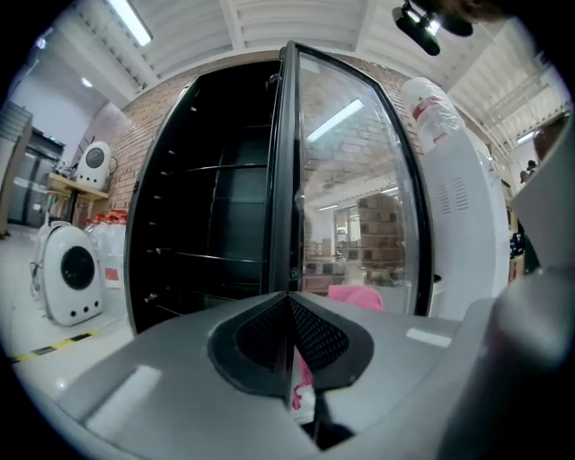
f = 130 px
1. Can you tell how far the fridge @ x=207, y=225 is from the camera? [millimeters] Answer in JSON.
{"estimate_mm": 509}
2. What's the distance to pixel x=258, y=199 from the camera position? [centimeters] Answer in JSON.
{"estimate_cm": 53.0}
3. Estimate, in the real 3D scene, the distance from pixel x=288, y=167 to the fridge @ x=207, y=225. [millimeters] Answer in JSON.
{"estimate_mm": 498}
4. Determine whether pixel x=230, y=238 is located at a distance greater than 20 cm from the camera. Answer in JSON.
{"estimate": true}
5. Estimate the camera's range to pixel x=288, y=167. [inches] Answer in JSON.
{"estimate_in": 5.3}
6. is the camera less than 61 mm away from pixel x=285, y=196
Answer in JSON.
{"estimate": false}
